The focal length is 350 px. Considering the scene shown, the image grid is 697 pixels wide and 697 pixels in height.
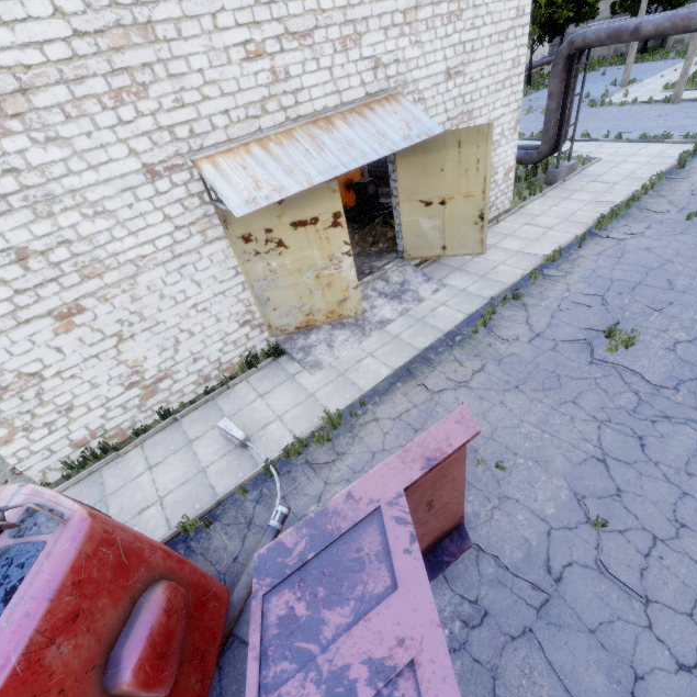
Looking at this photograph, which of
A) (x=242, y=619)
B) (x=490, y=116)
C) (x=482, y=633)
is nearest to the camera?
(x=482, y=633)

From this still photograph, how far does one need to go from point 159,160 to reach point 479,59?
10.2 m

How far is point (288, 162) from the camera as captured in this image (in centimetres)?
777

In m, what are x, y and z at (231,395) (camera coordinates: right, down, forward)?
(-3.21, 1.29, 9.61)

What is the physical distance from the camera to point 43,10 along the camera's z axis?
5459 mm

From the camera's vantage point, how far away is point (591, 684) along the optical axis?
4.29m

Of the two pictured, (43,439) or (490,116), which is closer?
(43,439)

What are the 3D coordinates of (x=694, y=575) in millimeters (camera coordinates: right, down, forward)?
(4835, 3177, 4896)

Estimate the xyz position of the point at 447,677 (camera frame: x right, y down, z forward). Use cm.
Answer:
(66, 220, 234)

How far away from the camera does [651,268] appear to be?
10238 millimetres

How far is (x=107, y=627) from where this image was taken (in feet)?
11.7

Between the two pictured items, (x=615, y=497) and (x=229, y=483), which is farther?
(x=229, y=483)

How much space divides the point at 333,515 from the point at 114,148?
7.60 metres

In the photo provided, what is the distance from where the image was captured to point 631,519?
5.55 m

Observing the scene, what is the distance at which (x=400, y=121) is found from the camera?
905cm

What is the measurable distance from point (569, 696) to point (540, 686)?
0.32 metres

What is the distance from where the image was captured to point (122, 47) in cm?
615

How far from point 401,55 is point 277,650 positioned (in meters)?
12.2

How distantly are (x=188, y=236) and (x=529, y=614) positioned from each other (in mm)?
9337

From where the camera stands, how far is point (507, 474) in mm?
6479

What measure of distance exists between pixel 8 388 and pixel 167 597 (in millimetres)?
6140

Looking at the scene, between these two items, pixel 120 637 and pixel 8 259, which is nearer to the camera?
pixel 120 637

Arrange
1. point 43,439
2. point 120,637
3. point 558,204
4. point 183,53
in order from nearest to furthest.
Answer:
point 120,637 → point 183,53 → point 43,439 → point 558,204
